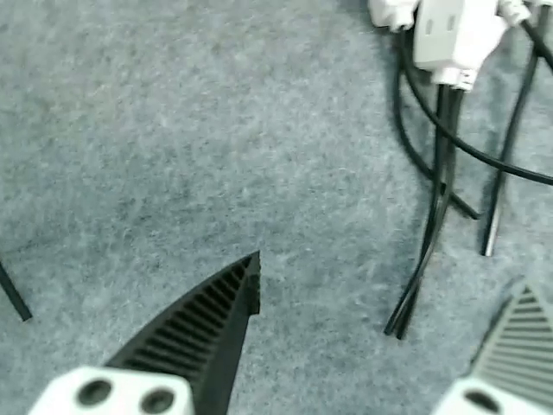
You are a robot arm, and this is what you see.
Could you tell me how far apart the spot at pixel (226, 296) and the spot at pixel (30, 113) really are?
About 19.3 centimeters.

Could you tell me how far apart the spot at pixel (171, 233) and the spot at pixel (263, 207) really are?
About 5.2 centimeters.

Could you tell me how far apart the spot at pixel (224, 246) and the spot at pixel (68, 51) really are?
About 14.8 centimeters.

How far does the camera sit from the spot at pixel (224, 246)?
About 20.9 centimeters.

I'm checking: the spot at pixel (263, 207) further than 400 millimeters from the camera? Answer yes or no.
no

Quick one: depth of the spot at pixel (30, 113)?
It's 22.9 centimeters away.

